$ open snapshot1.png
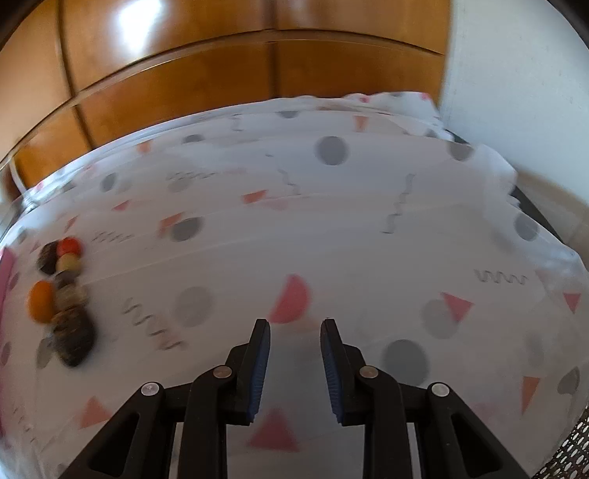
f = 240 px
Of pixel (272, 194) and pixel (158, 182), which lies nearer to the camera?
pixel (272, 194)

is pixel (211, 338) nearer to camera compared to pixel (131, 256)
yes

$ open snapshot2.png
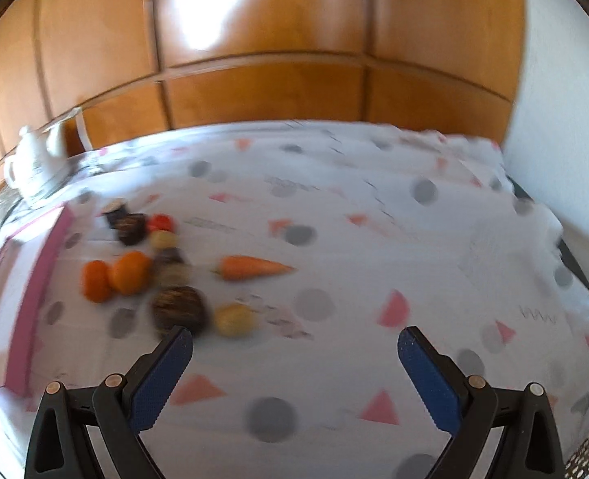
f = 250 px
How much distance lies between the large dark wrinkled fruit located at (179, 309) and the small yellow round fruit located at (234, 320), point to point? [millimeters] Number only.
41

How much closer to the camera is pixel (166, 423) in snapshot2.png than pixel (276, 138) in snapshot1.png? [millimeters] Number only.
134

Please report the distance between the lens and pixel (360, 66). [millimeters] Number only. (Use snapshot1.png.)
367

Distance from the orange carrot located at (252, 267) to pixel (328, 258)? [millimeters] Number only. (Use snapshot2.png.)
70

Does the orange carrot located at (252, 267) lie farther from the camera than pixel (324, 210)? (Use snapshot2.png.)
no

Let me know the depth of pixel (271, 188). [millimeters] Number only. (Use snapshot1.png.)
235

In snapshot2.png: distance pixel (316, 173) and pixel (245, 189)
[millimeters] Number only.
96

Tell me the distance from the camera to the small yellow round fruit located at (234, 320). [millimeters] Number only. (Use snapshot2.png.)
157

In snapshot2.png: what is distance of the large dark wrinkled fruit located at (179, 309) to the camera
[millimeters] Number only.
158

